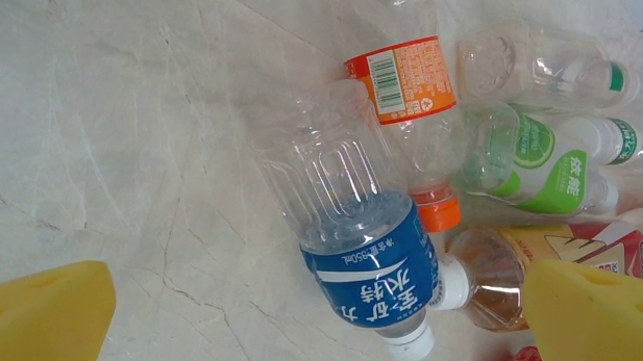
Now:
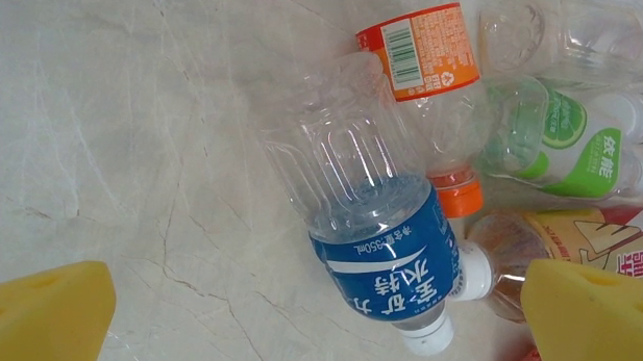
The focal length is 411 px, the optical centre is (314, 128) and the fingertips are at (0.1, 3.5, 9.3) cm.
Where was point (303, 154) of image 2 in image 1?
[296, 172]
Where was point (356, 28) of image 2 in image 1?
[345, 57]
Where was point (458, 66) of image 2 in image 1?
[436, 92]
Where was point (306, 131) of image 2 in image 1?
[298, 151]
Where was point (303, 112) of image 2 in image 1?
[296, 133]
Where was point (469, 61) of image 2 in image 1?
[446, 89]
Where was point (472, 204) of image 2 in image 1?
[451, 219]
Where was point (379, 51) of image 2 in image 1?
[365, 78]
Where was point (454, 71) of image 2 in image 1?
[433, 97]
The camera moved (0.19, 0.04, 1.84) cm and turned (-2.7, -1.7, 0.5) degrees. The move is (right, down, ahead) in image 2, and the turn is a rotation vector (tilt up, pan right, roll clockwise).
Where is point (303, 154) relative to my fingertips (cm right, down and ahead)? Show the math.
In image 1: (296, 172)
Lens distortion: small
Corrected for the turn = (296, 172) rotated by (2.7, 1.7, -0.5) degrees = (309, 153)
Parallax in x = 309 - 303 = 6 px, too small to triangulate
Estimated depth: about 16.8 cm
Right of the camera = (x - centre x) * depth / focal length = (303 - 314) * 16.8 / 411 = -0.4 cm
Down from the camera = (y - centre y) * depth / focal length = (154 - 128) * 16.8 / 411 = 1.1 cm
Offset = (right, down, depth) - fingertips = (-0.4, 1.1, 16.8) - (0.1, 3.5, 9.3) = (-0.5, -2.4, 7.5) cm
Between the fingers? no
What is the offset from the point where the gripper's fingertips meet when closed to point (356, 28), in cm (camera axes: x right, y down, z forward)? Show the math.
In image 1: (345, 57)
Lens distortion: small
Corrected for the turn = (345, 57) rotated by (2.7, 1.7, -0.5) degrees = (357, 36)
Parallax in y = 36 - 28 = 8 px, too small to triangulate
Estimated depth: about 22.3 cm
Right of the camera = (x - centre x) * depth / focal length = (356 - 314) * 22.3 / 411 = 2.3 cm
Down from the camera = (y - centre y) * depth / focal length = (28 - 128) * 22.3 / 411 = -5.4 cm
Offset = (right, down, depth) - fingertips = (2.3, -5.4, 22.3) - (0.1, 3.5, 9.3) = (2.2, -8.9, 13.0) cm
Between the fingers? no
